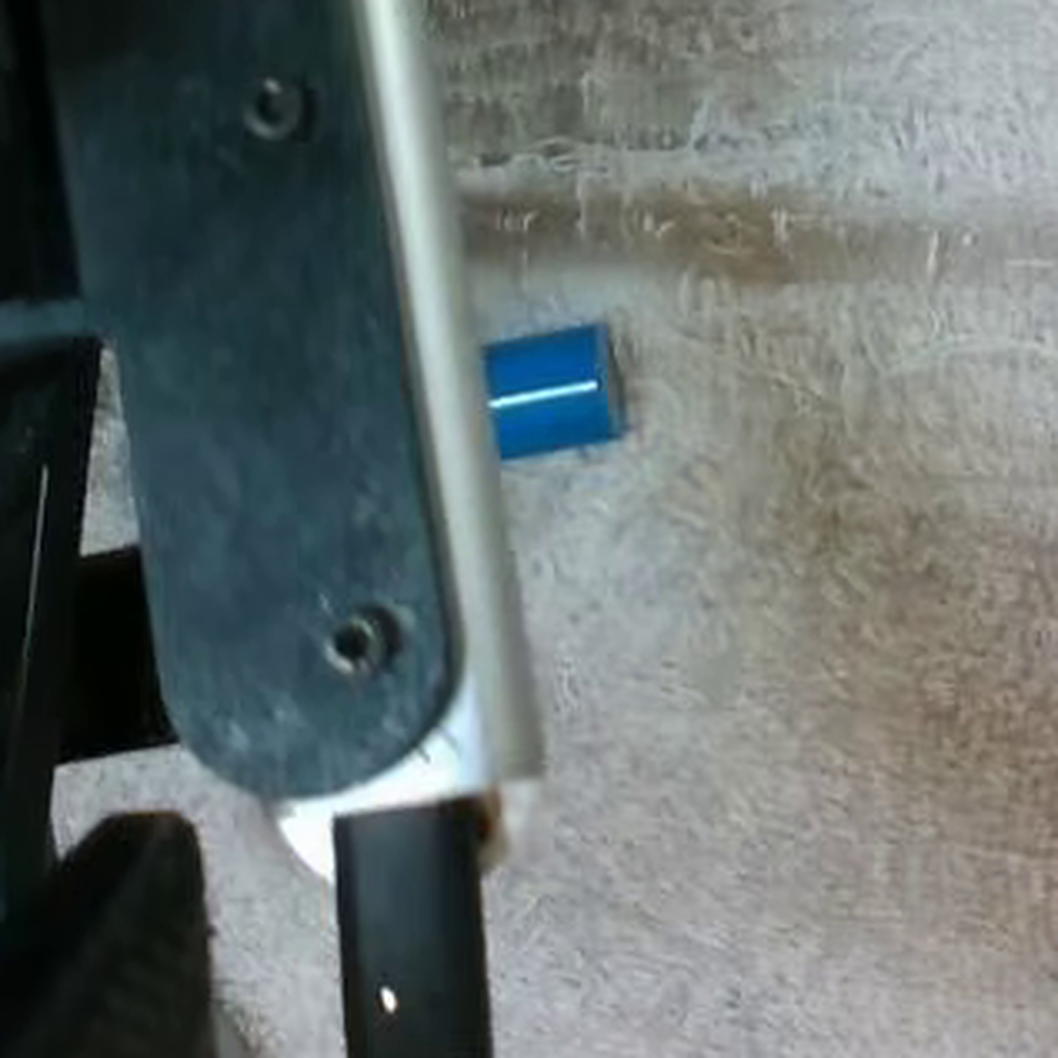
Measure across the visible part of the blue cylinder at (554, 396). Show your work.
Actual span ~ 1.7 cm
Edge pixels: (543, 336), (564, 448)
Span in pixels = sqrt((564 - 543)**2 + (448 - 336)**2) = 114 px
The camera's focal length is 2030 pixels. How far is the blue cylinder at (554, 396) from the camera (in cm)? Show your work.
Depth = focal length * actual span / span in pixels = 2030 * 1.7 / 114 = 30.3 cm
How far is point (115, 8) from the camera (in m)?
0.172
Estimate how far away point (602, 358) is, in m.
0.298
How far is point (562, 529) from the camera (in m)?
0.311
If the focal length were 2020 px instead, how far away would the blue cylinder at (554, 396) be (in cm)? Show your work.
Depth = focal length * actual span / span in pixels = 2020 * 1.7 / 114 = 30.1 cm
